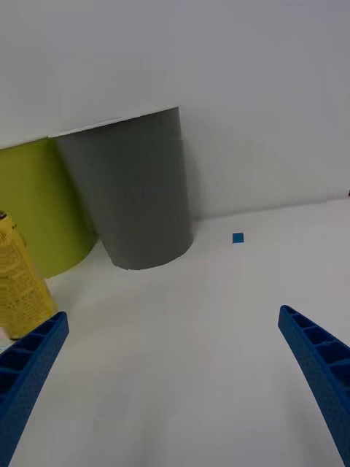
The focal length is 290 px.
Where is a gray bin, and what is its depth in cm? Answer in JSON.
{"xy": [134, 190], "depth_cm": 40.1}
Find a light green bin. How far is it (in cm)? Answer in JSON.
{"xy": [40, 208], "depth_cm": 46.2}
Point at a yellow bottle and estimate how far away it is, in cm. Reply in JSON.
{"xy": [20, 284], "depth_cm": 31.4}
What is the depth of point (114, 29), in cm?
47.1
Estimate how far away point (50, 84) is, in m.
0.524
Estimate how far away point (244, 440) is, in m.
0.211
